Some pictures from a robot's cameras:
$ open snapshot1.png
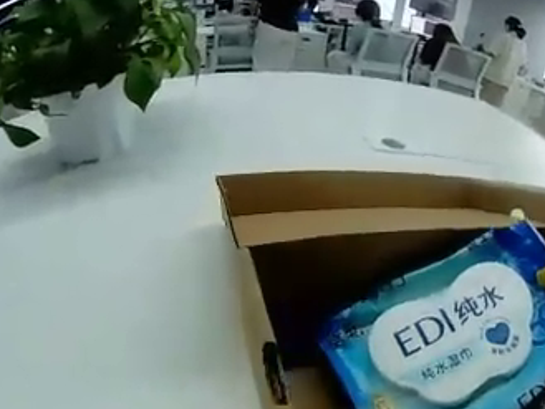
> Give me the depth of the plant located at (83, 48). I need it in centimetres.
approximately 36.3 cm
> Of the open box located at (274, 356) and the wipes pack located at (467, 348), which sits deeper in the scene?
the wipes pack
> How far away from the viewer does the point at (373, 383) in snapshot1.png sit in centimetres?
approximately 16.5 cm
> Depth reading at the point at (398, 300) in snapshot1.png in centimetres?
approximately 19.6 cm
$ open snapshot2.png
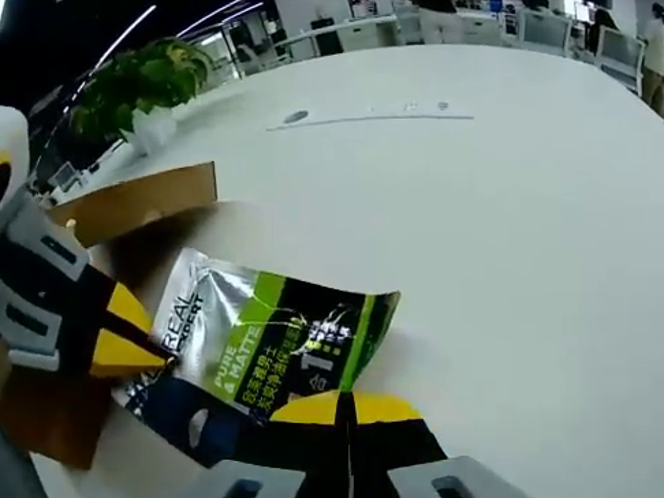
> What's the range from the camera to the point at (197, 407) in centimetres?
approximately 13.3 cm
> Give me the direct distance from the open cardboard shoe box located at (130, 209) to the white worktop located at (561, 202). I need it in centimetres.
approximately 32.7 cm
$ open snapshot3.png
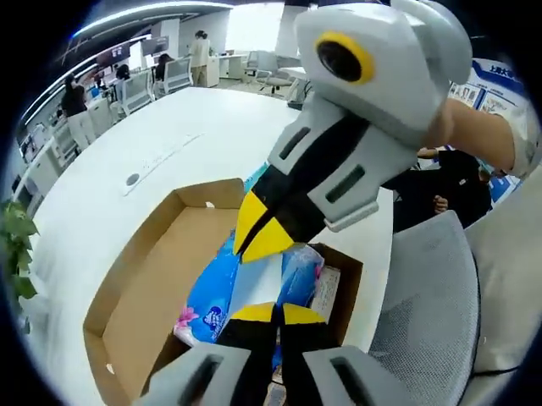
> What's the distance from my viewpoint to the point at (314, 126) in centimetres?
approximately 9.8 cm
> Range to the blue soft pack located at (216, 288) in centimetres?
approximately 11.5 cm
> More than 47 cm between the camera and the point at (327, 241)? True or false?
false
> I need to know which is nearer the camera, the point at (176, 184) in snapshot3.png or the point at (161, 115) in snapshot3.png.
the point at (176, 184) in snapshot3.png
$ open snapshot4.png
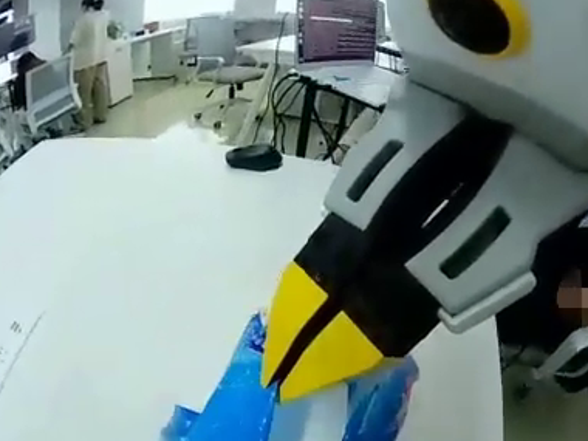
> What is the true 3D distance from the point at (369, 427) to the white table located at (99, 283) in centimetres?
approximately 38.4 cm
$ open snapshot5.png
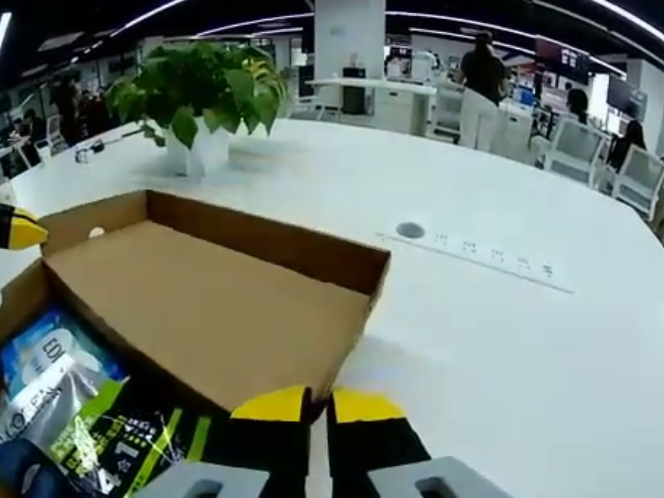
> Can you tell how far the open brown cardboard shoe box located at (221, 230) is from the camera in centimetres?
approximately 27.9 cm
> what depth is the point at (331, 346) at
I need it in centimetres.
approximately 18.0 cm
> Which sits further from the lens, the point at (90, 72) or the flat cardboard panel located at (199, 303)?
the point at (90, 72)
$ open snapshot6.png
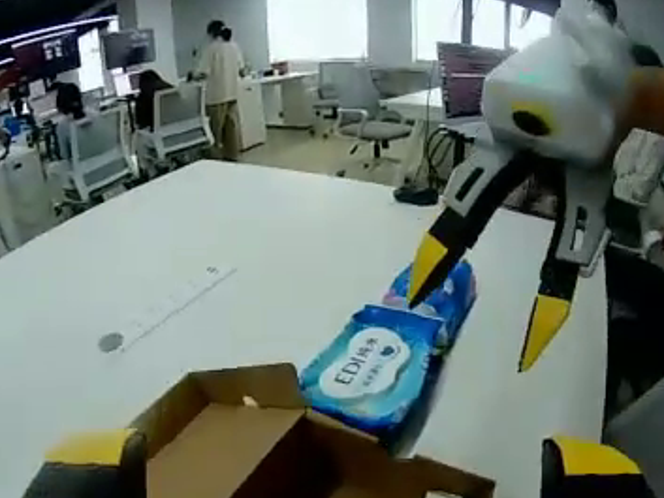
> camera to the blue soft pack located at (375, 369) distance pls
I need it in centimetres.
approximately 38.1 cm
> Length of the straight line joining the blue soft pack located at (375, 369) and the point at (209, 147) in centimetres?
approximately 300.6 cm
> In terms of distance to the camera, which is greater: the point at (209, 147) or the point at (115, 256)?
the point at (209, 147)
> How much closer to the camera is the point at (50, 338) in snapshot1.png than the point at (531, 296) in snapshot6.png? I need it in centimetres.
30.5 cm
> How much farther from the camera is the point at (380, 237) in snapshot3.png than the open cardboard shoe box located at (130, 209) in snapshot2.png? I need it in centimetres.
15.4 cm
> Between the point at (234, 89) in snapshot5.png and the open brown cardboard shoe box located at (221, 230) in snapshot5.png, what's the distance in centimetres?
approximately 32.9 cm
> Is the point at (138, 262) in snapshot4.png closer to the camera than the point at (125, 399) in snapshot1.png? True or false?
false
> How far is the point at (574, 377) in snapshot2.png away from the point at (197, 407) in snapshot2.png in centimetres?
approximately 20.4 cm
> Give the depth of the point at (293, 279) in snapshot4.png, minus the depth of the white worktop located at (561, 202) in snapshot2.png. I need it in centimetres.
-5.8 cm
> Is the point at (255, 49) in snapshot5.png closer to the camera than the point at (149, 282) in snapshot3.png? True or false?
false
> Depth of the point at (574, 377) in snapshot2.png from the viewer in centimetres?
approximately 9.4 cm
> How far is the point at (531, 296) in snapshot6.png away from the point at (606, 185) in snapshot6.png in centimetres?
approximately 38.5 cm
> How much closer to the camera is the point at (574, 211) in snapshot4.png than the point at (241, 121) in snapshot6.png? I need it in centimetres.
373.8 cm
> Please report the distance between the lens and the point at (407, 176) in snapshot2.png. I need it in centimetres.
approximately 23.1 cm
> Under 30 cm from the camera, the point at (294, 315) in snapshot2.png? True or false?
true
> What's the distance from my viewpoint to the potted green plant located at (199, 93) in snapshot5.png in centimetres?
approximately 46.1 cm
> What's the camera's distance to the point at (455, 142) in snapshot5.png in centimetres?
approximately 263.3 cm
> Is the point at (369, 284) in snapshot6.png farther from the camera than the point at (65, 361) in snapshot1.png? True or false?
true
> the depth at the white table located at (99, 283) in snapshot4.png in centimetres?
approximately 36.4 cm
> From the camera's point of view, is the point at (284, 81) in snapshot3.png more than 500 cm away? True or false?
false
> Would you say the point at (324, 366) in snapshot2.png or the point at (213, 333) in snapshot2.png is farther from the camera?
the point at (213, 333) in snapshot2.png
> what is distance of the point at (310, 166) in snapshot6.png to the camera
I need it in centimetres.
approximately 348.7 cm
